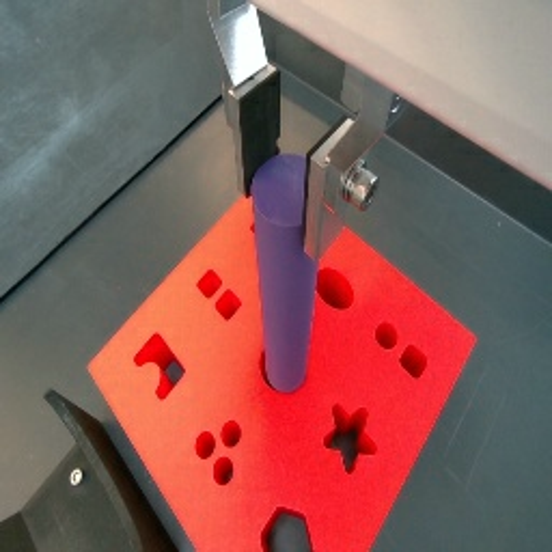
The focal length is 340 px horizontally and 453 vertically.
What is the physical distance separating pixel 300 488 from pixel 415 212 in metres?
0.263

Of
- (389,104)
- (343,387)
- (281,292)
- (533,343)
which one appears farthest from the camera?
(533,343)

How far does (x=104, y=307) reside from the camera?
1.166ft

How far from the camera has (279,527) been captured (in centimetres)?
25.3

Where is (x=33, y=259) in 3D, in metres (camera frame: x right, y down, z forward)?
(-0.269, -0.014, 0.379)

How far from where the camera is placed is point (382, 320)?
0.911ft

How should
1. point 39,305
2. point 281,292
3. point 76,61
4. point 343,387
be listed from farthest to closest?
point 76,61 > point 39,305 > point 343,387 > point 281,292

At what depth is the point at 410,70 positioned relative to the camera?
0.068m

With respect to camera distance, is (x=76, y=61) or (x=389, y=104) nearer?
(x=389, y=104)

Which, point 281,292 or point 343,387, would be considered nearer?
point 281,292

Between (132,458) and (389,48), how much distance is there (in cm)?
30.9

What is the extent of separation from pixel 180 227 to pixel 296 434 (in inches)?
9.08

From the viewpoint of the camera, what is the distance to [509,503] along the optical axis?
0.262 m

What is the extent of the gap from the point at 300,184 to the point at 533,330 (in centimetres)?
30.2

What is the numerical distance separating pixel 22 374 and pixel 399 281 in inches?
14.46

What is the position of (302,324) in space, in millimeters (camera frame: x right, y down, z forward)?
(18, 20, 188)

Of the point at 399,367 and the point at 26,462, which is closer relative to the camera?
the point at 399,367

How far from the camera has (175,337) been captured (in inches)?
11.17

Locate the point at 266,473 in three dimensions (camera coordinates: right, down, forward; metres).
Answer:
(-0.002, 0.105, 0.237)

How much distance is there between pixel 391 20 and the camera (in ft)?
0.220

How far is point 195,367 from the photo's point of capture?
0.892ft

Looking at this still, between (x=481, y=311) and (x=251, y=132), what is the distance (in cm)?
29.8

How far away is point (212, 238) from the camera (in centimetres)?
32.2
